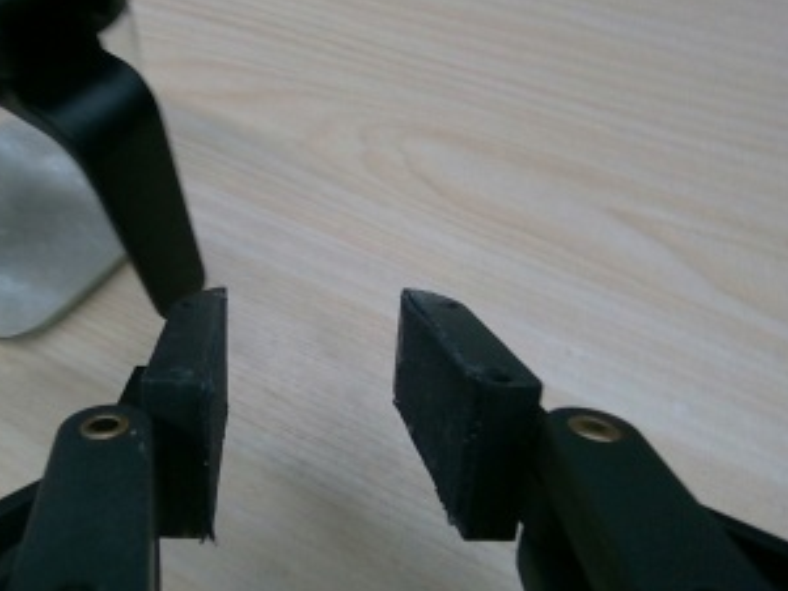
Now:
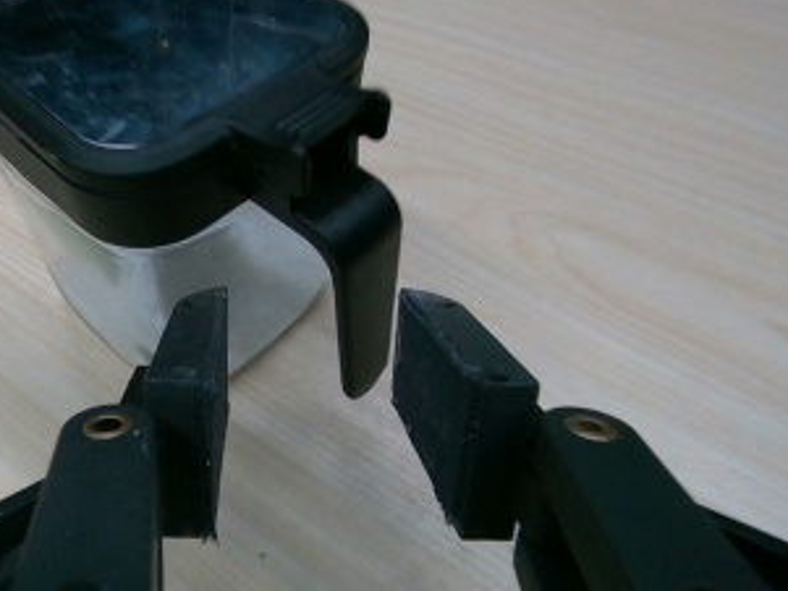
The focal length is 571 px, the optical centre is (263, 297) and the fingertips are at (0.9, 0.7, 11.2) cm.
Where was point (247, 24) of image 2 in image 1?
out of view
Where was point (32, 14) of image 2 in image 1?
out of view
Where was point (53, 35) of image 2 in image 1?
out of view
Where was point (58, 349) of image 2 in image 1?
out of view
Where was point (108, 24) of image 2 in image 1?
out of view
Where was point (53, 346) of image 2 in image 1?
out of view
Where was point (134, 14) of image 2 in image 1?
out of view
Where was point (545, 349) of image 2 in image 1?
[392, 256]
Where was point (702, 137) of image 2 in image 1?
[552, 39]
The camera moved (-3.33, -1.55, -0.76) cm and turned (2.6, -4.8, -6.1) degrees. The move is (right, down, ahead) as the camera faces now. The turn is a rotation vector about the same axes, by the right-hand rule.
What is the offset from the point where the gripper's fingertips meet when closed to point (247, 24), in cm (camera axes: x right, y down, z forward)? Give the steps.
Same point in image 1: out of view, so can't triangulate
Estimated depth ≈ 12.0 cm
Right of the camera = (x − centre x) × depth / focal length = (247 − 263) × 12.0 / 571 = -0.3 cm
Down from the camera = (y − centre y) × depth / focal length = (24 − 297) × 12.0 / 571 = -5.7 cm
From the fingertips = (right, down, depth) − fingertips = (-0.3, -5.7, 12.0) − (0.9, 0.7, 11.2) = (-1.2, -6.4, 0.8) cm
If I closed now, would that point be between the fingertips? no
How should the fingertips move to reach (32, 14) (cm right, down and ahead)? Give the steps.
Same point in image 1: out of view, so can't triangulate
Estimated depth ≈ 12.5 cm
Right of the camera = (x − centre x) × depth / focal length = (32 − 263) × 12.5 / 571 = -5.1 cm
Down from the camera = (y − centre y) × depth / focal length = (14 − 297) × 12.5 / 571 = -6.2 cm
From the fingertips = (right, down, depth) − fingertips = (-5.1, -6.2, 12.5) − (0.9, 0.7, 11.2) = (-6.0, -6.9, 1.3) cm
If I closed now, would that point be between the fingertips? no
